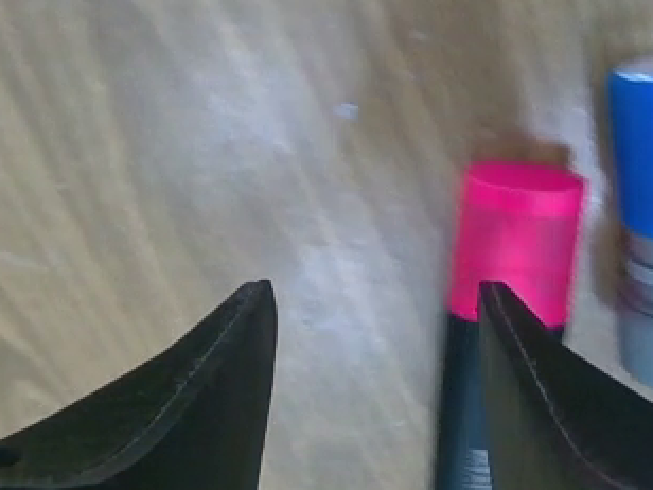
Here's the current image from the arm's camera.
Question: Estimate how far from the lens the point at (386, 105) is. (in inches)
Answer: 7.0 in

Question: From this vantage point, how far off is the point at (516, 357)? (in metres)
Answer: 0.104 m

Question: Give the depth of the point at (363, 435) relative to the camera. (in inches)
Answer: 8.5 in

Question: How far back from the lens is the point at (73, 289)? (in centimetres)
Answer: 21.0 cm

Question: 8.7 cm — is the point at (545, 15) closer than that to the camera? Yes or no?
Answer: No

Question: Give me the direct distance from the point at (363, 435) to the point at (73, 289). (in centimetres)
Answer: 8.1 cm

